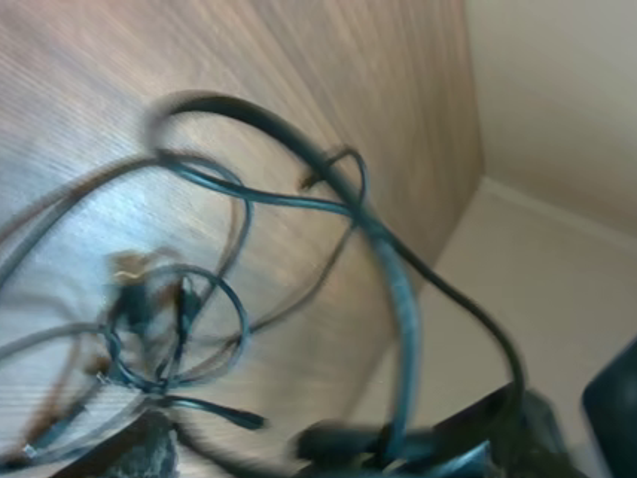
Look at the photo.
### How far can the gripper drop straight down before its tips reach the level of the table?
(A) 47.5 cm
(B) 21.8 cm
(B)

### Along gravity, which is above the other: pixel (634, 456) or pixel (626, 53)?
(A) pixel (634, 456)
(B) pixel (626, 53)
(A)

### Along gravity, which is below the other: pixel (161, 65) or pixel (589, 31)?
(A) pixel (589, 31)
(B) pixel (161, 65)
(B)

